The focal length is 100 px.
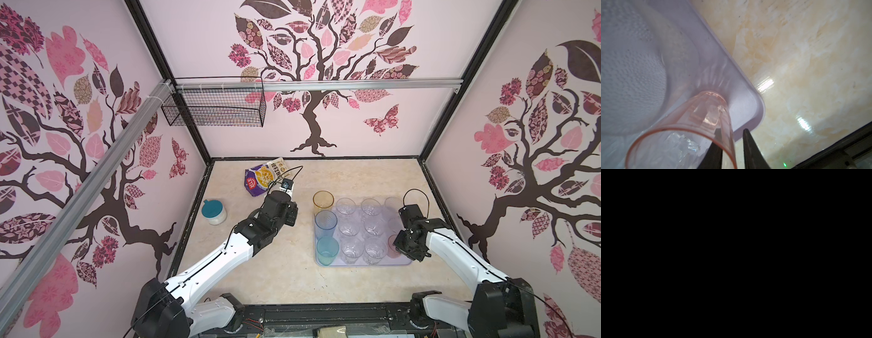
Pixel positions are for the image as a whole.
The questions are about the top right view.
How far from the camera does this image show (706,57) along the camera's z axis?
12.1cm

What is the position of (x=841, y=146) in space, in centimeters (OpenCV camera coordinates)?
(17.9, 10.2, 15.6)

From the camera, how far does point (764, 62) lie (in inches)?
4.94

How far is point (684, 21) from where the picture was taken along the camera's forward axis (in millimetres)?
110

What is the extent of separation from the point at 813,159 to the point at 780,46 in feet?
0.628

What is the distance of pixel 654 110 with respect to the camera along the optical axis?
5.46 inches

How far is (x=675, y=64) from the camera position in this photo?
4.82 inches

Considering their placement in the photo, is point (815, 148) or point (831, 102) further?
point (815, 148)

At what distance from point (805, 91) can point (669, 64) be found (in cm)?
18.9

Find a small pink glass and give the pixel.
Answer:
(691,117)

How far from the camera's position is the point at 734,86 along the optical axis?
0.130 m

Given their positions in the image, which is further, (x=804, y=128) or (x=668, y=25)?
(x=804, y=128)

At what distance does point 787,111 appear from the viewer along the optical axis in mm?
143

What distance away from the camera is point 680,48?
11.8 cm

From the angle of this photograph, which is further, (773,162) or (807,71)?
(773,162)

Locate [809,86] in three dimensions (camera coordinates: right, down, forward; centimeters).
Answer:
(10.9, 0.8, 13.4)

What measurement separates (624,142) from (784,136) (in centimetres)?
25.7

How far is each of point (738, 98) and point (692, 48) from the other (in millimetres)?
86
